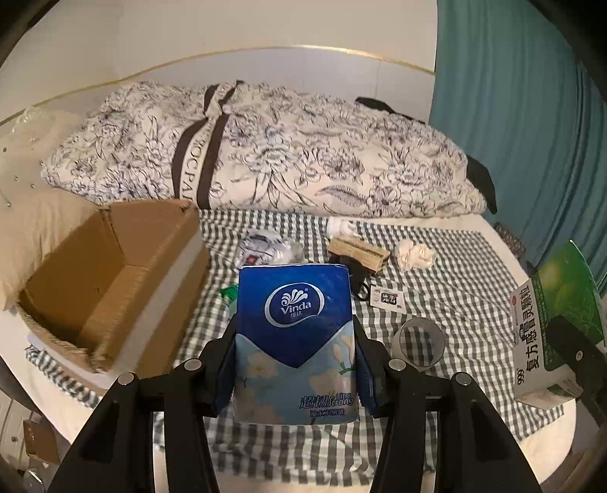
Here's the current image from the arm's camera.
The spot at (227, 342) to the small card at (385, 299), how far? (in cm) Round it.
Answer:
34 centimetres
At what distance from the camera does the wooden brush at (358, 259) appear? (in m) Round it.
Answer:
0.42 metres
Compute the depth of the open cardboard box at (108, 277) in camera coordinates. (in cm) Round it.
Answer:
35 centimetres
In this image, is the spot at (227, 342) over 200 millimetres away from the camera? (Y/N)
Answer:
N
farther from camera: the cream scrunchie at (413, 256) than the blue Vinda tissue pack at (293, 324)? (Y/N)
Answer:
Y
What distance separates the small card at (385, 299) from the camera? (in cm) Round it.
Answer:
38 centimetres
